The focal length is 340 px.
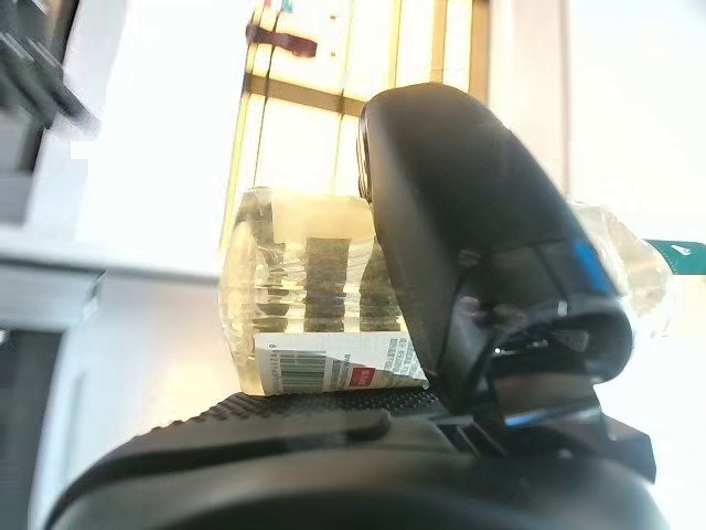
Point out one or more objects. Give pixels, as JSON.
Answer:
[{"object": "bottle", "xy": [321, 303]}]

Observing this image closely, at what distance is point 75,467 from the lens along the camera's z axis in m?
0.296

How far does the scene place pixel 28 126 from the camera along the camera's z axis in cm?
27.7

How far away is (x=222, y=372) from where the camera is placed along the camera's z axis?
1.038 feet
